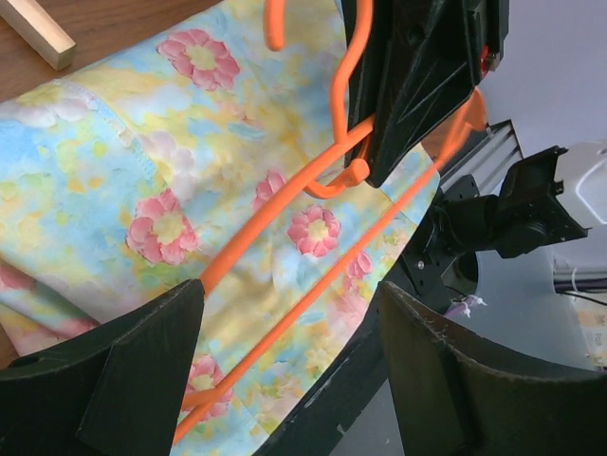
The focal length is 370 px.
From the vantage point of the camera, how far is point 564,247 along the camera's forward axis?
0.651 meters

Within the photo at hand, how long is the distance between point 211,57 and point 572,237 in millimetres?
343

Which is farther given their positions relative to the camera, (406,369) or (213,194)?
(213,194)

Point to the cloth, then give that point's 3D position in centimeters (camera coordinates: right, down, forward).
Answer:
(143, 190), at (-9.0, -2.2, 19.9)

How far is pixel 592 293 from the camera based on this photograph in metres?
0.621

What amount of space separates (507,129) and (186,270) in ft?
1.989

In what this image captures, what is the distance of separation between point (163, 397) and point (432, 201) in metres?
0.401

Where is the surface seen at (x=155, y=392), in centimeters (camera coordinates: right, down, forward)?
(-4.3, 4.5, 10.3)

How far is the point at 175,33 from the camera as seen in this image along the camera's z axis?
23.2 centimetres

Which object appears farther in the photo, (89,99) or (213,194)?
(213,194)

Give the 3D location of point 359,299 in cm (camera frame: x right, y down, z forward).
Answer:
(4.6, 6.2, 33.6)

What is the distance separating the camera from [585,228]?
32.5 centimetres

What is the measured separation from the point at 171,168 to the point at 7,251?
8.6 cm

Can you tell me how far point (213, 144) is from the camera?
0.230 meters

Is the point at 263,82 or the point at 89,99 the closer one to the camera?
the point at 89,99

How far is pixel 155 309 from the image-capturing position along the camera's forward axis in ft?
0.360

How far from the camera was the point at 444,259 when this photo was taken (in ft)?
1.437

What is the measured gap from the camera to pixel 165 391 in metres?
0.111
